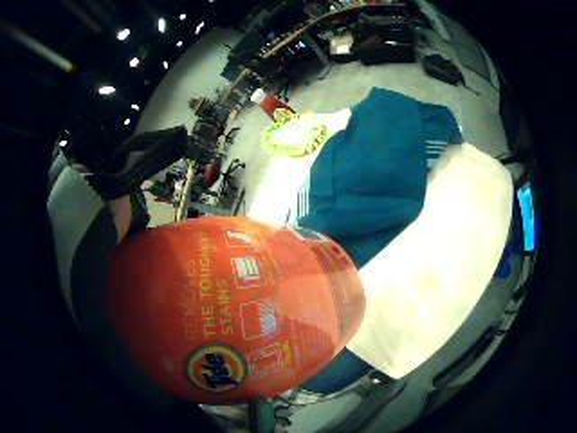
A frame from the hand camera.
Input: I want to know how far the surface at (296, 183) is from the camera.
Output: The surface at (296, 183) sits about 12.3 inches away.
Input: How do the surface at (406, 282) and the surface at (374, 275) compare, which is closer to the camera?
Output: The closer one is the surface at (406, 282).
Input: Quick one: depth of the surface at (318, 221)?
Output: 9.3 inches or so.
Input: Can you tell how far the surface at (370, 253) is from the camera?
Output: I'd estimate 7.7 inches.
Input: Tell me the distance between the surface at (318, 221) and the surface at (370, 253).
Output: 4.1 inches or so.
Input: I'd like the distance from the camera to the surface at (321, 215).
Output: About 9.2 inches.
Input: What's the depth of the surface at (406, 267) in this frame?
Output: Looks like 6.3 inches.
